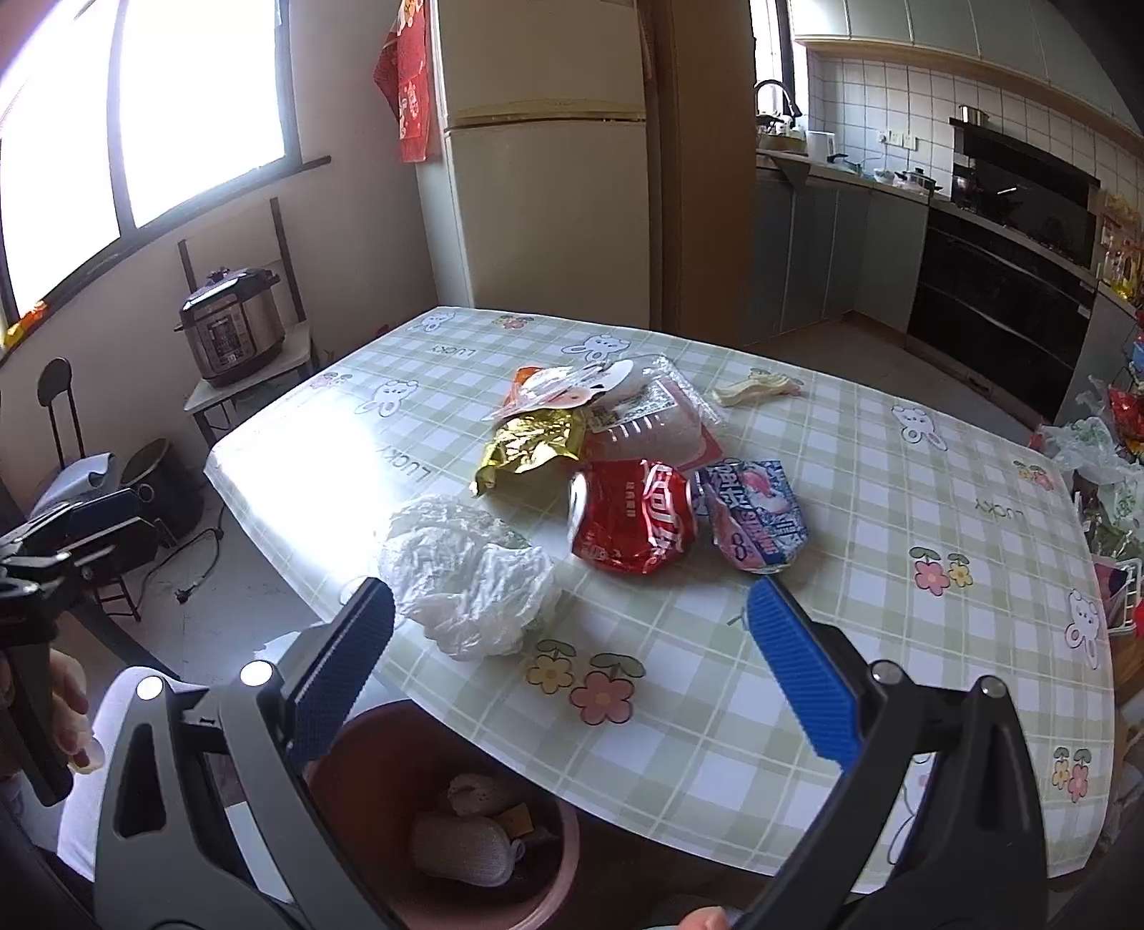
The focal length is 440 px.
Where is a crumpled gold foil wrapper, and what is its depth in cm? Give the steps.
Location: (532, 446)
Edge pixels: (480, 461), (586, 423)
Size in pixels = sqrt((586 - 480)^2 + (461 - 423)^2) = 113 px
Actual size ≈ 10.2 cm
Distance = focal length * actual size / size in pixels = 440 * 10.2 / 113 = 39.7 cm
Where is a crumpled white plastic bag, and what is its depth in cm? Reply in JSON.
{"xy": [467, 579], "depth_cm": 26.7}
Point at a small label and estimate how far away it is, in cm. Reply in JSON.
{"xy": [653, 415], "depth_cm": 38.2}
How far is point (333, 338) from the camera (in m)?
1.30
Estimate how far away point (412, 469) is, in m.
0.45
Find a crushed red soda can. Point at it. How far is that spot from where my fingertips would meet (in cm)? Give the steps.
Where the fingertips would meet: at (575, 580), depth ≈ 12.9 cm
Crushed red soda can: at (633, 519), depth ≈ 34.5 cm
Forward = object depth - fingertip depth = 34.5 - 12.9 = 21.6 cm
Right of the fingertips ≈ 4.8 cm
Down from the fingertips ≈ 1.2 cm
Total distance = sqrt(forward^2 + right^2 + down^2) = sqrt(21.6^2 + 4.8^2 + 1.2^2) = 22.2 cm
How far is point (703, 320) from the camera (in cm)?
118.2
